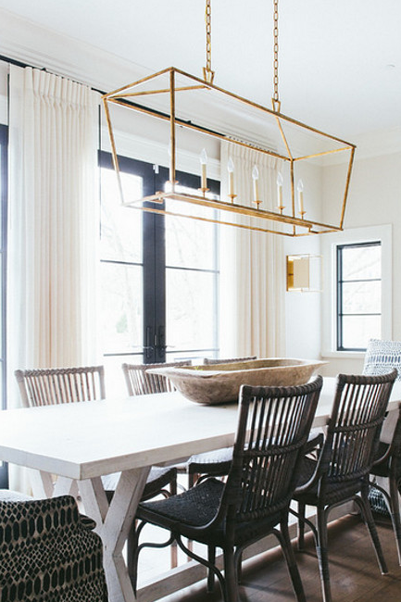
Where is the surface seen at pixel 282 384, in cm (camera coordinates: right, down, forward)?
(39, 40, 288)

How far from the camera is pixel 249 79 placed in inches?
181

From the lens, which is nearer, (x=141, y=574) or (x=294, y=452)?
(x=294, y=452)

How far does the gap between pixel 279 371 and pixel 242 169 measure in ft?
9.36

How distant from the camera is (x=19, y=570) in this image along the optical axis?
165 cm

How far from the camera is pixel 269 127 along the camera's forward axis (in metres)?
5.68

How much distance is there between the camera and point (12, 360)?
372 cm

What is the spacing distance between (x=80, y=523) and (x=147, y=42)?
3.18m

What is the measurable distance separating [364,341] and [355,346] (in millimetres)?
129

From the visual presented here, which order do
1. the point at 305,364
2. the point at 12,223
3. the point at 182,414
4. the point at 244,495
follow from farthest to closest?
1. the point at 12,223
2. the point at 305,364
3. the point at 182,414
4. the point at 244,495

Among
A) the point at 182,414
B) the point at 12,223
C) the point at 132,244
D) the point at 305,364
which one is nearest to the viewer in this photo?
the point at 182,414

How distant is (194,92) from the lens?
479 centimetres

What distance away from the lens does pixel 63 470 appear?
1646 millimetres

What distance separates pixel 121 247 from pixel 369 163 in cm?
276

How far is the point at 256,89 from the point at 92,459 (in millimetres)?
3816

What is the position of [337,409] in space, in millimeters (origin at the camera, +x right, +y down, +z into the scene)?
(535, 425, 2373)

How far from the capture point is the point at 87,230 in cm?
409

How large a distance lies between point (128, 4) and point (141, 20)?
204mm

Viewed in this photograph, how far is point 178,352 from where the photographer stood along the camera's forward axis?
16.2ft

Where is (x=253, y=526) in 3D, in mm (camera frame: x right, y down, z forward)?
(174, 744, 2004)

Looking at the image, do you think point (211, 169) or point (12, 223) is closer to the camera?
point (12, 223)

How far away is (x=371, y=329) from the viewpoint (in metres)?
5.93

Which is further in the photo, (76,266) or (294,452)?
(76,266)
